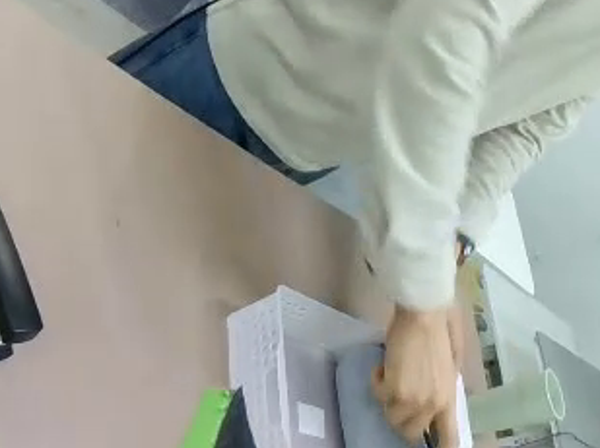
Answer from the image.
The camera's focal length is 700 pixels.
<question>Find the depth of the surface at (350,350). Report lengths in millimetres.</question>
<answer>831mm, roughly.</answer>
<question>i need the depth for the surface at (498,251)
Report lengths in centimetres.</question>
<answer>160.6cm.</answer>
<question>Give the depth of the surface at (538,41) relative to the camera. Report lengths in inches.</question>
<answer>The surface at (538,41) sits about 29.0in away.</answer>
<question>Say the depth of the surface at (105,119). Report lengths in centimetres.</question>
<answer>It's about 65.6cm away.</answer>
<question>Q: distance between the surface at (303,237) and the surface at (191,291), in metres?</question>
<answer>About 0.242m apart.</answer>
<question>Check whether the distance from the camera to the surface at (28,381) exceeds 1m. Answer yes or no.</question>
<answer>no</answer>
